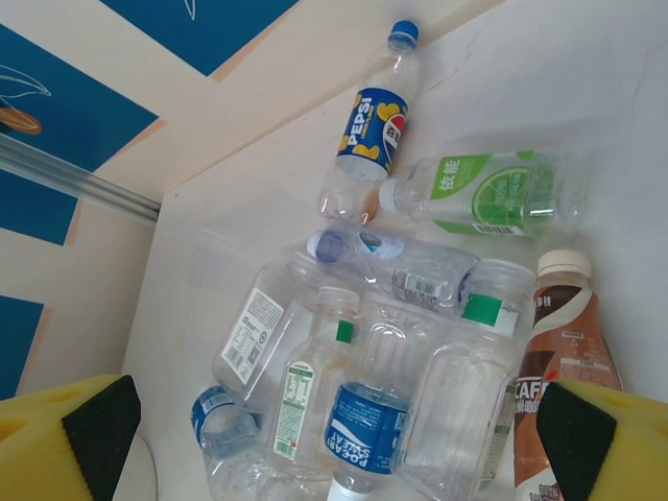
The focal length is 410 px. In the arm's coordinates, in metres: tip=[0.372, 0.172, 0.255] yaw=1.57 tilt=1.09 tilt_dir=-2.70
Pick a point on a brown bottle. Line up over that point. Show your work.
Brown bottle: at (567, 349)
Spot straight below the gripper: (578, 434)
Error right in the image ≈ 0.015 m (measured parallel to the ground, though from here the point appears left of the landing spot)
Error up in the image ≈ 0.044 m
Image right, in the arm's axes = (cos(yaw), sin(yaw)) = (cos(1.57), sin(1.57)) = (0.001, 1.000)
Image up, in the arm's axes = (-sin(yaw), cos(yaw)) = (-1.000, 0.001)
Move = error right × image right + error up × image up = 0.015 × (0.001, 1.000) + 0.044 × (-1.000, 0.001) = (-0.044, 0.015) m
New position = tip + move = (0.372, 0.172) + (-0.044, 0.015) = (0.328, 0.187) m
Distance to move = √((-0.044)² + 0.015²) = 0.046 m
Already lined up (within 0.02 m)? 0.046 ≥ 0.02, so no
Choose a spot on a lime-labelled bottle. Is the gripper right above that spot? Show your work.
Lime-labelled bottle: at (520, 193)
Spot straight below the gripper: (578, 434)
Error right in the image ≈ 0.012 m (measured parallel to the ground, though from here the point appears left of the landing spot)
Error up in the image ≈ 0.149 m
Image right, in the arm's axes = (cos(yaw), sin(yaw)) = (cos(1.57), sin(1.57)) = (0.001, 1.000)
Image up, in the arm's axes = (-sin(yaw), cos(yaw)) = (-1.000, 0.001)
Move = error right × image right + error up × image up = 0.012 × (0.001, 1.000) + 0.149 × (-1.000, 0.001) = (-0.149, 0.012) m
New position = tip + move = (0.372, 0.172) + (-0.149, 0.012) = (0.223, 0.184) m
Distance to move = √((-0.149)² + 0.012²) = 0.149 m
Lined up (within 0.02 m)? 0.149 ≥ 0.02, so no
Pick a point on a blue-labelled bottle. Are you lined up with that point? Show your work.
Blue-labelled bottle: at (386, 96)
Spot straight below the gripper: (578, 434)
Error right in the image ≈ -0.086 m
Error up in the image ≈ 0.308 m
Image right, in the arm's axes = (cos(yaw), sin(yaw)) = (cos(1.57), sin(1.57)) = (0.001, 1.000)
Image up, in the arm's axes = (-sin(yaw), cos(yaw)) = (-1.000, 0.001)
Move = error right × image right + error up × image up = -0.086 × (0.001, 1.000) + 0.308 × (-1.000, 0.001) = (-0.308, -0.086) m
New position = tip + move = (0.372, 0.172) + (-0.308, -0.086) = (0.064, 0.086) m
Distance to move = √((-0.308)² + (-0.086)²) = 0.320 m
Lined up (within 0.02 m)? 0.320 ≥ 0.02, so no
